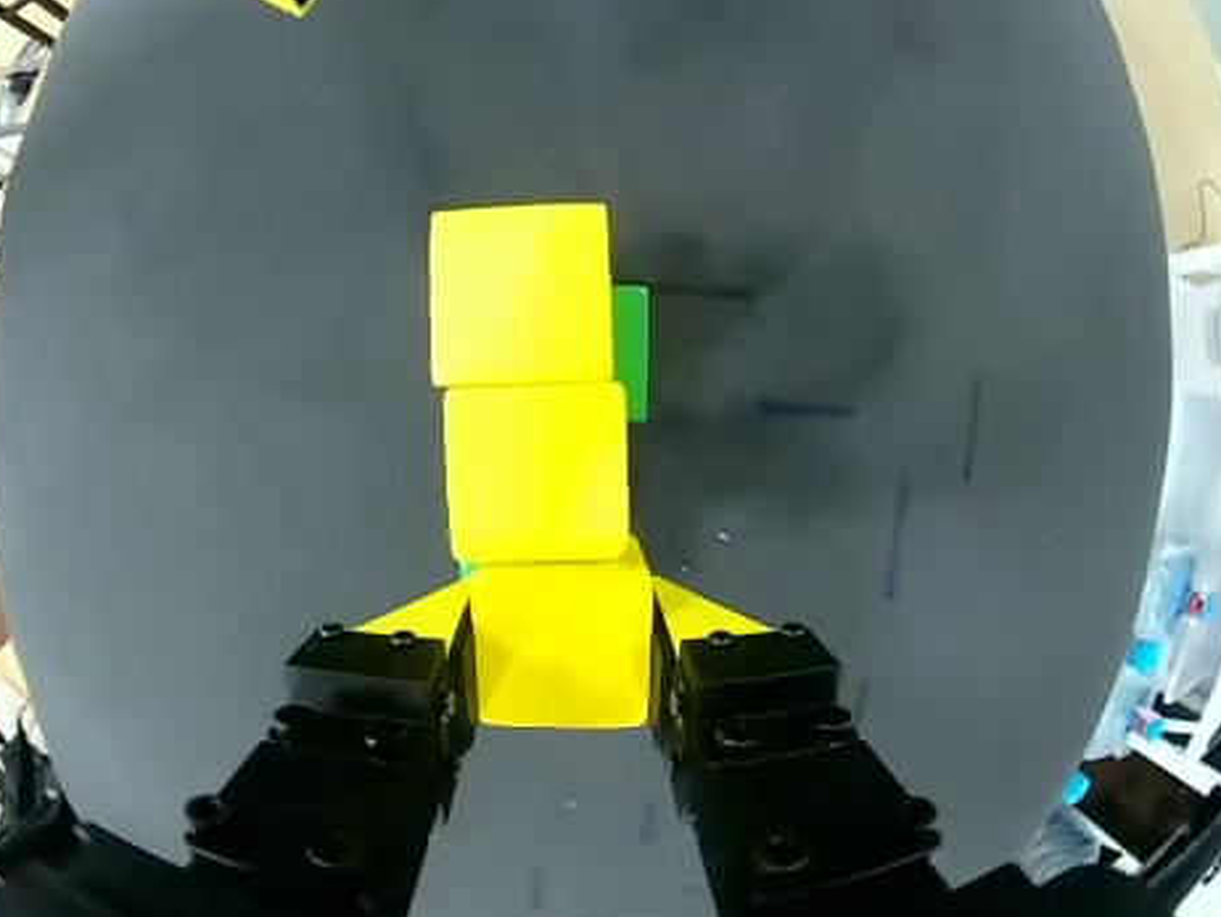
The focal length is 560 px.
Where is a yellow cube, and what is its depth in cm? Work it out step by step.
Position in the image: (521, 276)
Endpoints: (516, 208), (523, 385)
Size in the image = sqrt((523 - 516)**2 + (385 - 208)**2) = 177 px
Real size ~ 3.0 cm
Depth = focal length * real size / size in the image = 560 * 3.0 / 177 = 9.5 cm
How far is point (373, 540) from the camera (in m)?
0.18
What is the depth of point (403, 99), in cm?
17.9
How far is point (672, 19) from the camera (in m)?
0.18
